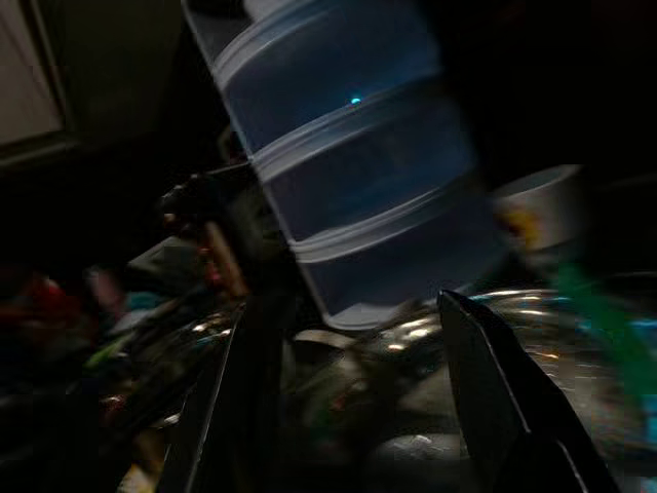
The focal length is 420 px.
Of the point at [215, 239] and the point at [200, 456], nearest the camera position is the point at [200, 456].
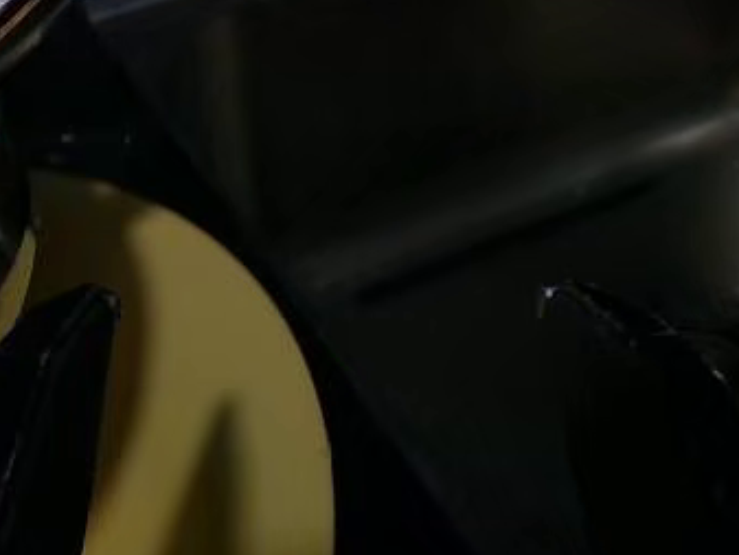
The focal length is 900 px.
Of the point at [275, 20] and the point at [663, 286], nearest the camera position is the point at [275, 20].
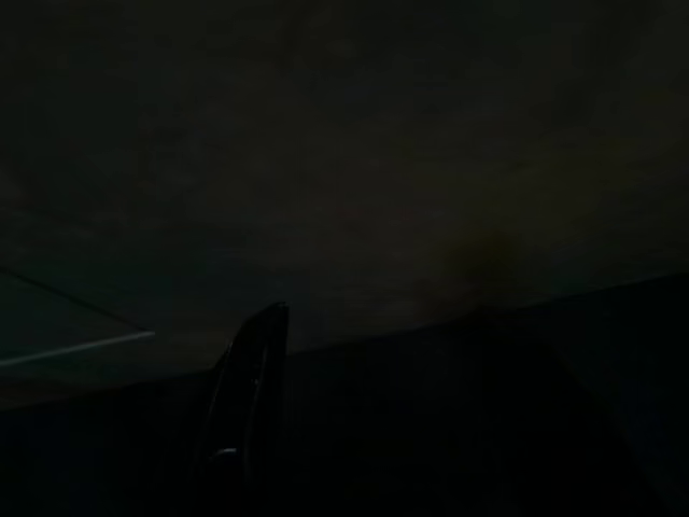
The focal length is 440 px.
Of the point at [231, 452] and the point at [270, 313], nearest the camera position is the point at [231, 452].
